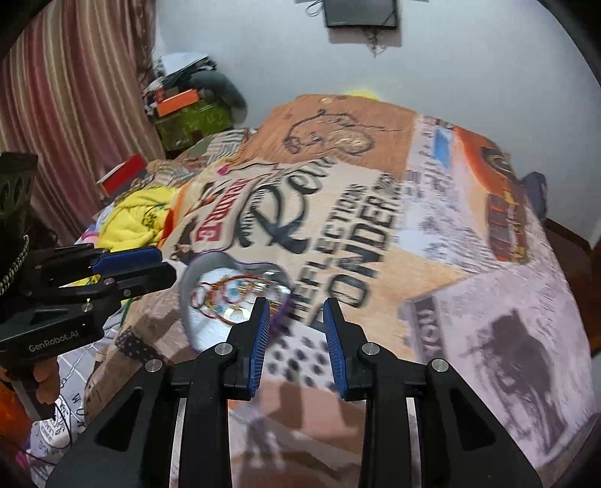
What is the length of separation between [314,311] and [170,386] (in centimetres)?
15.6

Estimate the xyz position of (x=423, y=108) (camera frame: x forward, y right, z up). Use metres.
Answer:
(0.992, 0.742, 0.802)

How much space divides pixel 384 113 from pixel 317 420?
72.9cm

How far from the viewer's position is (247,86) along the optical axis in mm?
1371

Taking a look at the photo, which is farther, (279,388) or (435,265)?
(435,265)

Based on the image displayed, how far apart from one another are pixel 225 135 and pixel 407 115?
84.3 cm

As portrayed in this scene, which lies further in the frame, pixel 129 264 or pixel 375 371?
pixel 129 264

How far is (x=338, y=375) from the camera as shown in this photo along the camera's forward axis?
7.5 centimetres

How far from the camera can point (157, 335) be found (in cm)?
19.4

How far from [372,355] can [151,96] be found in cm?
200.4

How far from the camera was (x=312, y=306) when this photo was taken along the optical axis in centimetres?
20.9

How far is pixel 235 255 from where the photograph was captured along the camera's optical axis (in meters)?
0.26

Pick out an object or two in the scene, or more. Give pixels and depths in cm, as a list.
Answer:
- tin (195, 270): 21.0 cm

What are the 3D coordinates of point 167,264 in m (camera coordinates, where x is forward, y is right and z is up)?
(0.139, -0.084, -0.011)

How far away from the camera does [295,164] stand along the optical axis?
18.39 inches

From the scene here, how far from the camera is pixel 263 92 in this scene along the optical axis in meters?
1.37

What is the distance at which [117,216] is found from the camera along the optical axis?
1.488ft

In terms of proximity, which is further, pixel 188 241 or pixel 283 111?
pixel 283 111
